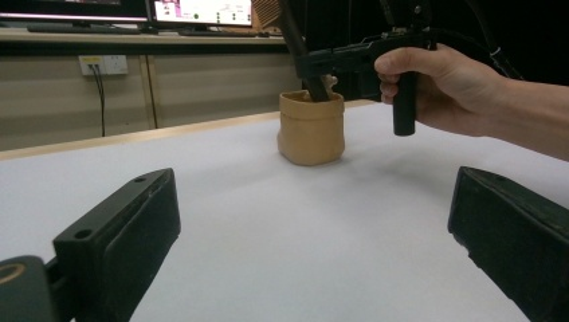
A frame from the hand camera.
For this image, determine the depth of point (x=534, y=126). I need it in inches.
10.1
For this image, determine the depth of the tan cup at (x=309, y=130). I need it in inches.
12.9
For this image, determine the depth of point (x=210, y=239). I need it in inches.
8.9
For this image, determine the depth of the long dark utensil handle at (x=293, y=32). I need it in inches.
12.1
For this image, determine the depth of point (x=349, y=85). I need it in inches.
59.0
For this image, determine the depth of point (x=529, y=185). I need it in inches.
13.2
